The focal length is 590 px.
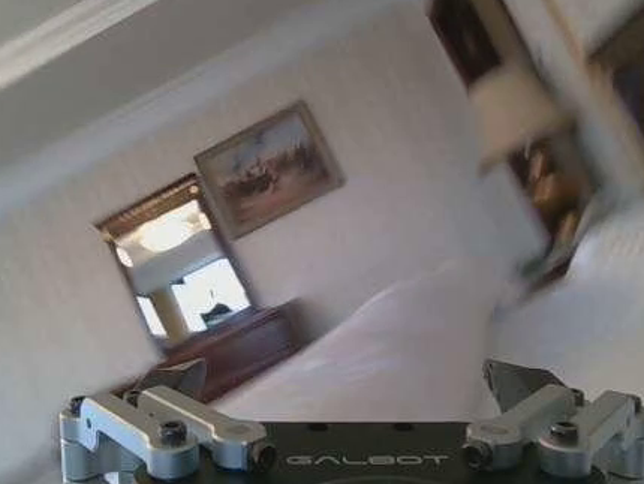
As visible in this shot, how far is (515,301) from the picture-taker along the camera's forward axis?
1677 mm

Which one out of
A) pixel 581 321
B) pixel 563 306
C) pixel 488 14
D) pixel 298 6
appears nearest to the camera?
pixel 581 321

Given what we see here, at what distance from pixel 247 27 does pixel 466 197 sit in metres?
1.69

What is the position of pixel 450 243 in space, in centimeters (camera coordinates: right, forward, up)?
(78.4, 360.6, -0.7)

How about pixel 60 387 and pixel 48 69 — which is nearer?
pixel 48 69

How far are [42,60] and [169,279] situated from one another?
1.49 meters

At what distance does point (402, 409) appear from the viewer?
78.2cm

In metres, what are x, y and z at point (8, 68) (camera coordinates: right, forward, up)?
(-1.535, 2.825, 0.852)

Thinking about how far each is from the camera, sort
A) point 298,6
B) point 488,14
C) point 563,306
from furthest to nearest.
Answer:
point 298,6 → point 488,14 → point 563,306

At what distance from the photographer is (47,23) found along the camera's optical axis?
2.77 metres

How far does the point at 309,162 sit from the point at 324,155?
0.10 m

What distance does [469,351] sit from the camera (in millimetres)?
1124

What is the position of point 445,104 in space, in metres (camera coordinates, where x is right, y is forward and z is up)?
(0.765, 3.629, 0.858)

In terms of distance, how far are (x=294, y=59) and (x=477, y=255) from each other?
1.68 m

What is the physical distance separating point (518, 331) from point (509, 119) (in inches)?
43.48

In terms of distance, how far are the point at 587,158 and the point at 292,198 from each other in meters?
1.82

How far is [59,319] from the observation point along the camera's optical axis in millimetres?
3815

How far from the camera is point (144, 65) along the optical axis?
11.007 feet

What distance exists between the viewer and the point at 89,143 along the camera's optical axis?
381.5 cm

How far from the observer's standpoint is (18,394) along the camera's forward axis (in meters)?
3.83

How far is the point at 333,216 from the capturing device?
12.055ft

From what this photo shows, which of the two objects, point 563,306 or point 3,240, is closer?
point 563,306
